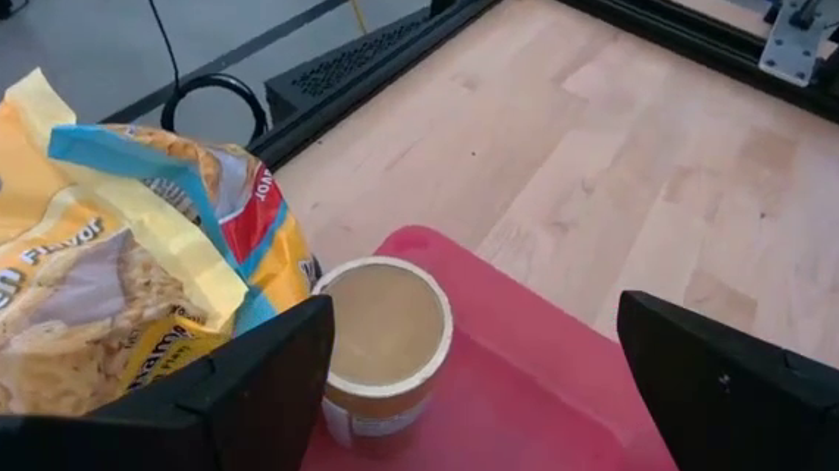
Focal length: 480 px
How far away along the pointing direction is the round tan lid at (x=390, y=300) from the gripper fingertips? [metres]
0.065 metres

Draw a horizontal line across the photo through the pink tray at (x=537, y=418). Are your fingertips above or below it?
Above

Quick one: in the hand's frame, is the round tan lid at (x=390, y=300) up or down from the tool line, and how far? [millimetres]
Down by 34 millimetres

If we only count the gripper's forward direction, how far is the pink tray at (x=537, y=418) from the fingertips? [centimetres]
12.3 centimetres

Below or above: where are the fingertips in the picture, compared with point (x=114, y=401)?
Above

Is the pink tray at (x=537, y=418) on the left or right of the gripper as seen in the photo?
Right

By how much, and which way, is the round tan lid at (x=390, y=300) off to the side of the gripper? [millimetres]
Left by 25 millimetres

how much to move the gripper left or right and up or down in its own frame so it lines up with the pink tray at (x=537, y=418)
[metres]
Right by 0.052 metres; down by 0.143 metres

